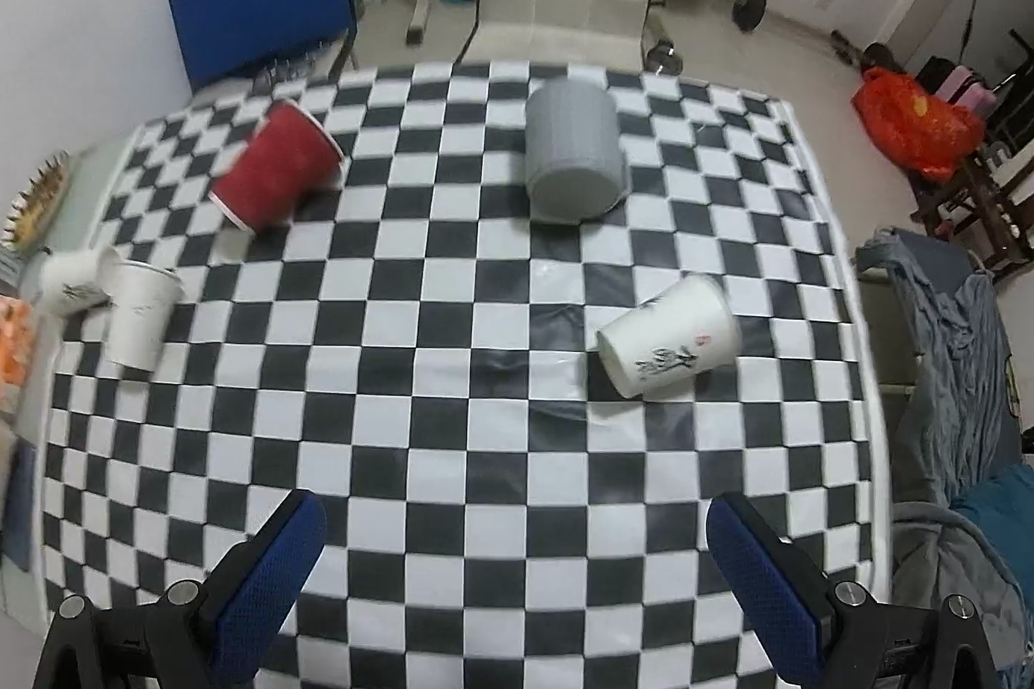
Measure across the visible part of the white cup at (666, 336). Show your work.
True size ≈ 6.6 cm
Endpoints: (650, 299), (686, 381)
Size in the image = √((686 - 650)² + (381 - 299)²) = 90 px
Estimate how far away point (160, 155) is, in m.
0.420
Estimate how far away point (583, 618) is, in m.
0.306
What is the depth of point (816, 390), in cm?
36.4
